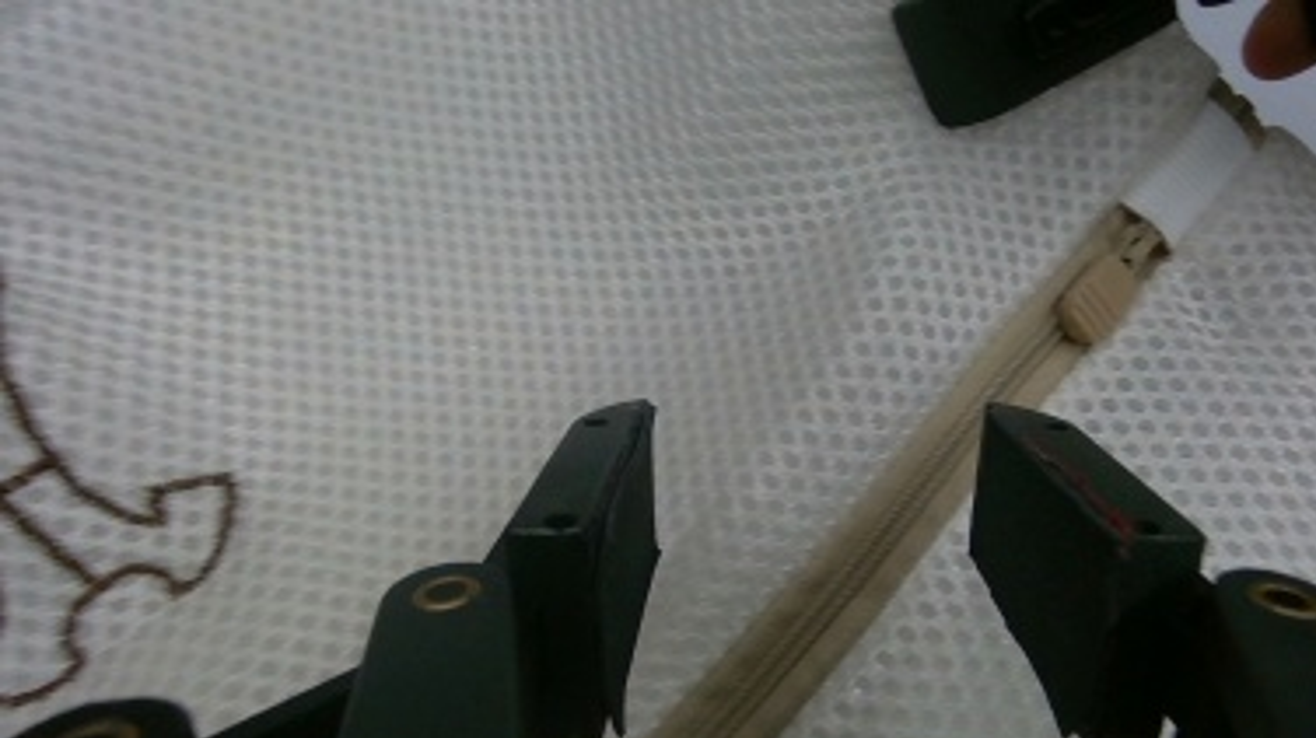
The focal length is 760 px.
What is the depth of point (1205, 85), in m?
0.151
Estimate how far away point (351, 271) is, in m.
0.152
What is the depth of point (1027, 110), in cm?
15.3
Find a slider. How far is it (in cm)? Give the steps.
Location: (1093, 306)
Opposite edges: (1079, 278), (1121, 320)
Apparent span = sqrt((1121 - 1079)^2 + (320 - 278)^2) = 59 px
Physical span ≈ 1.1 cm
Distance from the camera = focal length * physical span / apparent span = 760 * 1.1 / 59 = 14.2 cm
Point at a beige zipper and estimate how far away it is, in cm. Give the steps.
Location: (838, 596)
Opposite edges: (890, 458), (954, 512)
Apparent span = sqrt((954 - 890)^2 + (512 - 458)^2) = 84 px
Physical span ≈ 1.3 cm
Distance from the camera = focal length * physical span / apparent span = 760 * 1.3 / 84 = 11.8 cm
